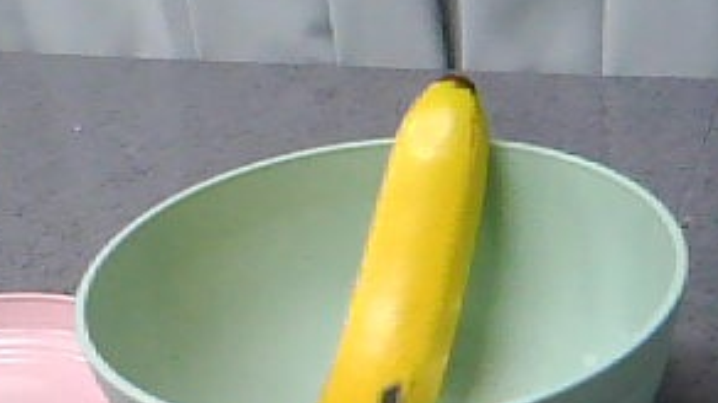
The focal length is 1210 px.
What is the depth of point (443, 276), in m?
0.434
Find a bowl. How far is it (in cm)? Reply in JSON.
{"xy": [212, 305], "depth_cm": 46.5}
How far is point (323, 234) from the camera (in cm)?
48.5
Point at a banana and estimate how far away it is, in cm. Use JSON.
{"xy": [397, 337], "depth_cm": 42.2}
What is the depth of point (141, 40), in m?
0.950
